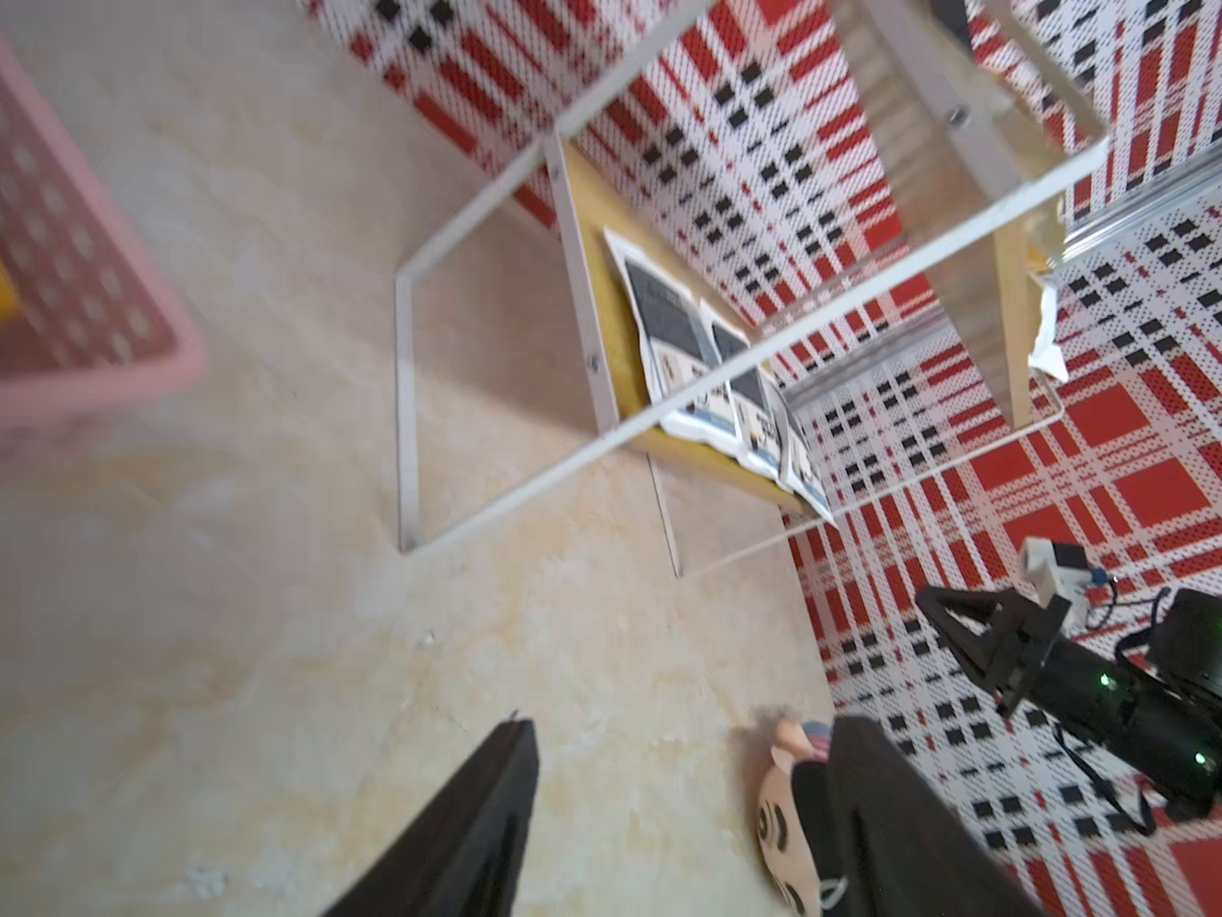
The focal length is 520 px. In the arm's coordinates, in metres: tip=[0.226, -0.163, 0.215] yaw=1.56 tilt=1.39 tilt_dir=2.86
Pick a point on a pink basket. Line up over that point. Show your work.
Pink basket: at (101, 348)
Where the gripper would land: (183, 869)
Gap right in the picture ≈ -0.117 m
Gap up in the picture ≈ 0.128 m
Picture right, in the arm's axes = (cos(yaw), sin(yaw)) = (cos(1.56), sin(1.56)) = (0.011, 1.000)
Picture up, in the arm's axes = (-sin(yaw), cos(yaw)) = (-1.000, 0.011)
Move = gap right × picture right + gap up × picture up = -0.117 × (0.011, 1.000) + 0.128 × (-1.000, 0.011) = (-0.129, -0.116) m
New position = tip + move = (0.226, -0.163) + (-0.129, -0.116) = (0.097, -0.279) m
Distance to move = √((-0.129)² + (-0.116)²) = 0.173 m
Lined up to begin with (within 0.02 m)? 0.173 ≥ 0.02, so no
